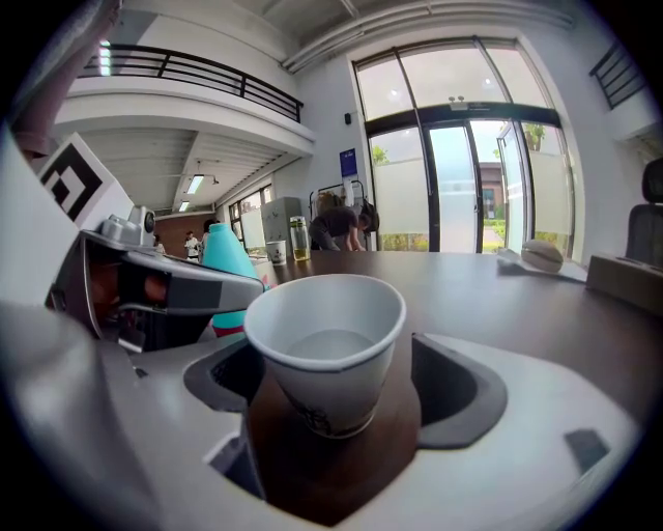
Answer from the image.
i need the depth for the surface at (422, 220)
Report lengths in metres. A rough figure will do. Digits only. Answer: 2.22
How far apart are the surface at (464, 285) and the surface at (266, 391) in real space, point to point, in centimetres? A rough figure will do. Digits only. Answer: 32
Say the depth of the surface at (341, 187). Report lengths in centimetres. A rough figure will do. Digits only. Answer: 237
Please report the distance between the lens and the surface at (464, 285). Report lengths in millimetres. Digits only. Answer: 229
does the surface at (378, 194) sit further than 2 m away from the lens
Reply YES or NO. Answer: YES
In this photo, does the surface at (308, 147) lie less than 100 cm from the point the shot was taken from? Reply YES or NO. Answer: NO
